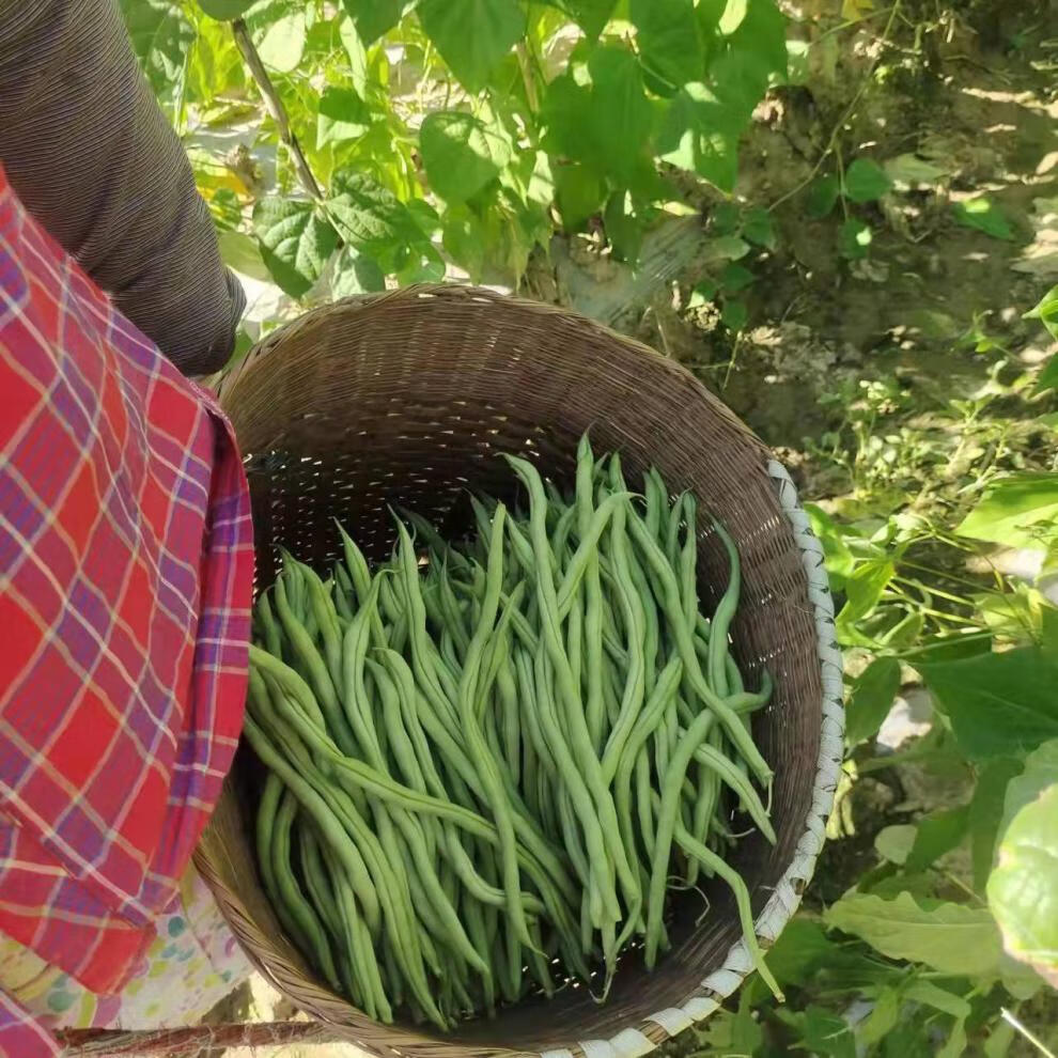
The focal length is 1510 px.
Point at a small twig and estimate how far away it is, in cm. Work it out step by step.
Location: (275, 106)
Endpoints: (236, 18), (317, 198)
Span in the image = √((317 − 236)² + (198 − 18)²) = 197 px
Physical span ≈ 11.3 cm
Depth = focal length × physical span ÷ span in the image = 1510 × 11.3 ÷ 197 = 86.6 cm
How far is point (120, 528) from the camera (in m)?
0.590
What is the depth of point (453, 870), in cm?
72.9
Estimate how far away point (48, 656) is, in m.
0.559
